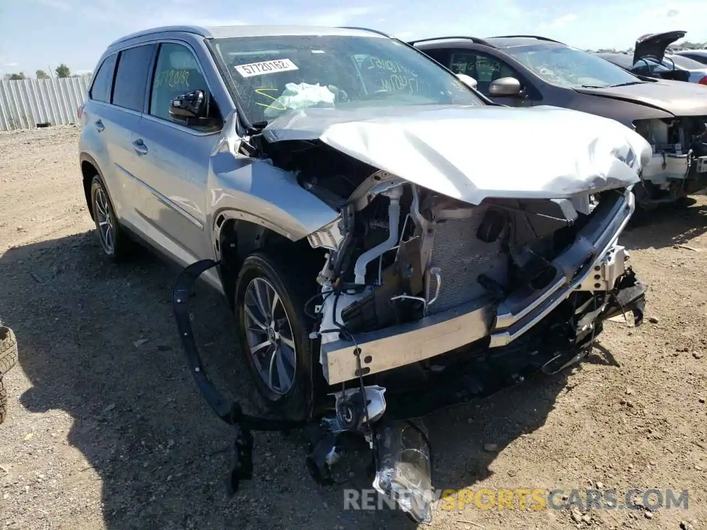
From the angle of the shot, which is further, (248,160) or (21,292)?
(21,292)

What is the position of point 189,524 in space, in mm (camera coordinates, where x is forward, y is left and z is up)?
(2504, 712, -1123)

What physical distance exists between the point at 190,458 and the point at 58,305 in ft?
8.57

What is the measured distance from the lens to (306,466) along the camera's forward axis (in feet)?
8.89

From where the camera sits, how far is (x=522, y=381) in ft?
9.21

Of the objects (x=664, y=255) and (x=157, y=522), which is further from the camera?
(x=664, y=255)

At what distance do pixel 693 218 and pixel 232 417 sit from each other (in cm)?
551

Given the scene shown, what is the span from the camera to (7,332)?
3545 mm

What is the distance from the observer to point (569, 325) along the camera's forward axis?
3.04 meters

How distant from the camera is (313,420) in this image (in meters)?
2.72

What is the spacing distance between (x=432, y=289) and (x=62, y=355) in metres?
2.86

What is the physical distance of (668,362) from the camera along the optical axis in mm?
3469

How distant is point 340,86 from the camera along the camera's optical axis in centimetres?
357

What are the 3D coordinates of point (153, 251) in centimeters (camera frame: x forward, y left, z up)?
(450, 156, 11)

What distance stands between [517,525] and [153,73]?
12.2 feet

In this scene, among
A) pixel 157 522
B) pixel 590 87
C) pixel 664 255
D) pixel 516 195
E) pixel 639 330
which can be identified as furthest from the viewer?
pixel 590 87

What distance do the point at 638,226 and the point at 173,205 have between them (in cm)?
468

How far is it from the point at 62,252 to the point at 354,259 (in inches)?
185

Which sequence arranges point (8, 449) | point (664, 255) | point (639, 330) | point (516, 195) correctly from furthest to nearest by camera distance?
point (664, 255) → point (639, 330) → point (8, 449) → point (516, 195)

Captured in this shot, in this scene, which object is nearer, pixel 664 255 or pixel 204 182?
pixel 204 182

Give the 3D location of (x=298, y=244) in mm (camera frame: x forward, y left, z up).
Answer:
(2875, 273, 100)

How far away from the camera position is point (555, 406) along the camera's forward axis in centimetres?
315

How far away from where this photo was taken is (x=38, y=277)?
215 inches
